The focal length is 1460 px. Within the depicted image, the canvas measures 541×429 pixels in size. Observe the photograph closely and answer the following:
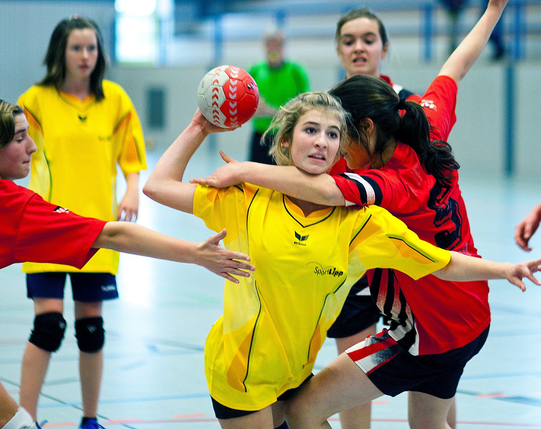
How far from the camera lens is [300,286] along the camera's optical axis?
13.8 feet

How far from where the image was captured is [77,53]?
6445 mm

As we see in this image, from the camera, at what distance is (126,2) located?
1631 inches

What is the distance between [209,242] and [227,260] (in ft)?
0.23

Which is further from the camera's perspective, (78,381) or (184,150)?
(78,381)

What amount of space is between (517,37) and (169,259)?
2491 cm

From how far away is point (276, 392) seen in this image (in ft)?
14.3

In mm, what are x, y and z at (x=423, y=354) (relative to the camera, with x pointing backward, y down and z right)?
(-4687, 451, 491)

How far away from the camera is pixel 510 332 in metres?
8.98

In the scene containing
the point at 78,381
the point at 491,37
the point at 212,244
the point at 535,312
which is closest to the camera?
the point at 212,244

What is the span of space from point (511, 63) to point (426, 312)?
24.3 metres

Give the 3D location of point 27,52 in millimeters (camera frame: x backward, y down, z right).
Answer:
(-38000, -4239, -6323)

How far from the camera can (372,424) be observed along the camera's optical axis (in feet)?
20.9

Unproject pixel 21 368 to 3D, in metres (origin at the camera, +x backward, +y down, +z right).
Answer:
(-6.16, 0.65, -1.05)

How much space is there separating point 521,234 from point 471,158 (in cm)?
2324

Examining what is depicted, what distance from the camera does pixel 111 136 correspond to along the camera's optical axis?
673 centimetres

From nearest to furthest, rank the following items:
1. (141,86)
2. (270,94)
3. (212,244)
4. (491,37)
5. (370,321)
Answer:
(212,244) → (370,321) → (270,94) → (491,37) → (141,86)

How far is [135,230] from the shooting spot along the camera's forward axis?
4328mm

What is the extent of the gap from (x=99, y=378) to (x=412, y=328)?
1992 mm

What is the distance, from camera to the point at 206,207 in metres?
4.29

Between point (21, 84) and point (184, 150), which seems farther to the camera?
point (21, 84)

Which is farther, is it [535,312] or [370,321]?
[535,312]

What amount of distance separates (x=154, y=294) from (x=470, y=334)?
635 centimetres
